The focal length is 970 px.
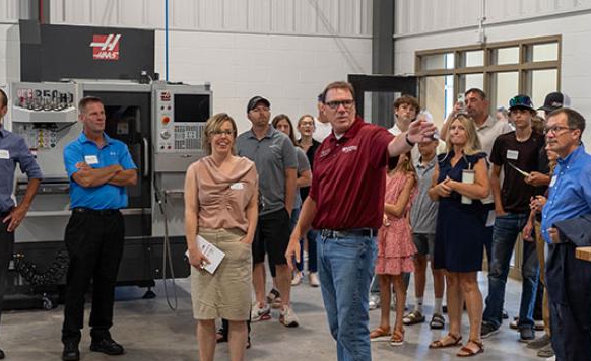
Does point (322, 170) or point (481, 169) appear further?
point (481, 169)

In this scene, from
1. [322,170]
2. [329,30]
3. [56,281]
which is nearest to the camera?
[322,170]

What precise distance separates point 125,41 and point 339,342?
14.8ft

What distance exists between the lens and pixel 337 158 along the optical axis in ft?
14.1

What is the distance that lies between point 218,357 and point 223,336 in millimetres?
429

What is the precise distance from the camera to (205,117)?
7.62 metres

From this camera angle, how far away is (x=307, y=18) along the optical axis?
38.3 feet

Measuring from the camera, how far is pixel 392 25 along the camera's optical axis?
11708 mm

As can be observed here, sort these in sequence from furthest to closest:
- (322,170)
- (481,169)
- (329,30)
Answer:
(329,30) > (481,169) > (322,170)

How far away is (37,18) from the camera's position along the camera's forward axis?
10.4 metres

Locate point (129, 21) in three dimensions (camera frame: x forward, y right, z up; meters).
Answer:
(10.84, -1.83, 1.76)

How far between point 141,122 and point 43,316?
167 cm

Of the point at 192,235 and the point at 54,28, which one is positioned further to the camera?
the point at 54,28

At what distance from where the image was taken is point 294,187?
254 inches

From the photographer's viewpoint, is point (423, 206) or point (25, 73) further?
point (25, 73)

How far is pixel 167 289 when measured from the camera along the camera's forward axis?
834cm

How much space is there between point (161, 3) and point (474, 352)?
6.41 metres

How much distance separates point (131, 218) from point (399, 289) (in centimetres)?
240

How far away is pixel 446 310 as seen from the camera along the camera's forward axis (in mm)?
7151

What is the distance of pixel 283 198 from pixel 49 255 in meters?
2.01

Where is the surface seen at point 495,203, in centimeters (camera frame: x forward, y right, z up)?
(645, 134, -15)

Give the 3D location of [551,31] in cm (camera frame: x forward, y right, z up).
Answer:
(880, 234, 136)

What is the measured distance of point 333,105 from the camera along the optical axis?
428 centimetres
